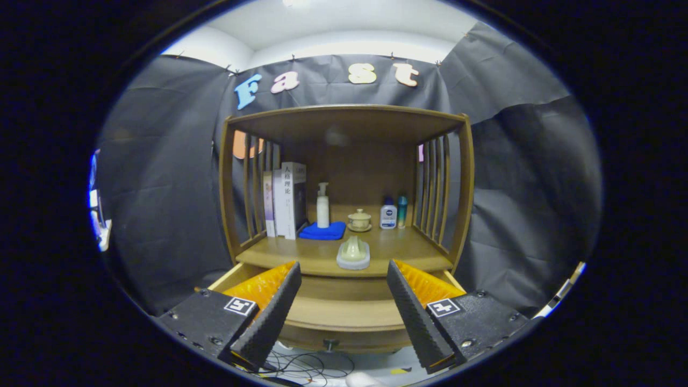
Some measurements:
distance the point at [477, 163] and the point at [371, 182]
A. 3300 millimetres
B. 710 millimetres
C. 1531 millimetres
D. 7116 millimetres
B

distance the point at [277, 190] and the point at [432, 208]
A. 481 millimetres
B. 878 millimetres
A

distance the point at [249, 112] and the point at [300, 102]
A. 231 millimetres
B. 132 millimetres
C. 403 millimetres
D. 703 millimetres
C

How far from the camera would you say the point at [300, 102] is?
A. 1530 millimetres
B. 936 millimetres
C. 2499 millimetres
B

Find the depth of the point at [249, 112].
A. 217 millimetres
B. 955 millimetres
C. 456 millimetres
B

